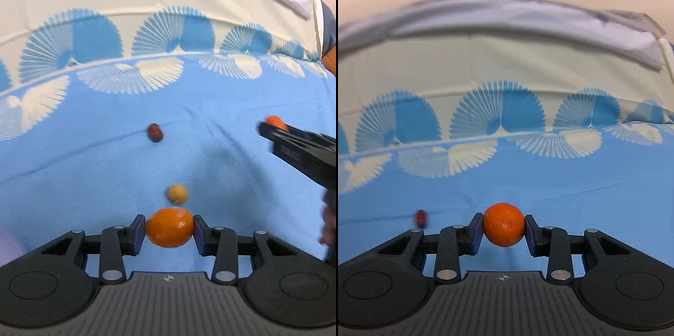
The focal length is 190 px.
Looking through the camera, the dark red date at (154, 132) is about 12.5 in away.
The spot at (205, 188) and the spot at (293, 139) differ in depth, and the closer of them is the spot at (293, 139).
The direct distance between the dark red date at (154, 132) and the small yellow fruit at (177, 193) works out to 4.6 in.
